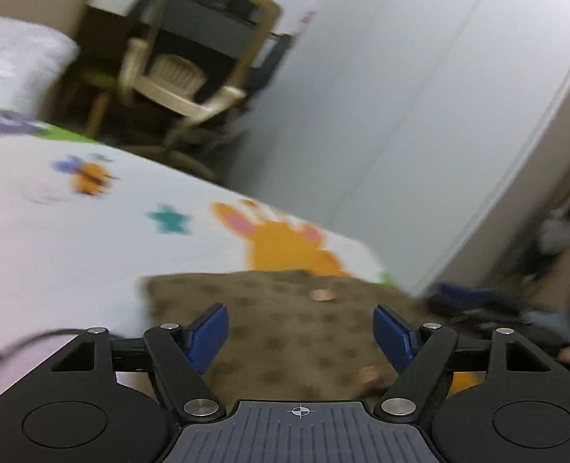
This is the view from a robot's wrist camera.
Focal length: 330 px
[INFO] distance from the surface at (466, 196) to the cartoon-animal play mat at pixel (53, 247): 838 mm
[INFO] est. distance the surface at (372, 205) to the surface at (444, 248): 269 mm
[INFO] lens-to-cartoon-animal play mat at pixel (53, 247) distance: 219 mm
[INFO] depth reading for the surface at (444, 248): 786 mm
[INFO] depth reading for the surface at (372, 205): 974 mm
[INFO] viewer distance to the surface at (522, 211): 874 mm
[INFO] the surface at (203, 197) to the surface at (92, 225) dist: 159 mm
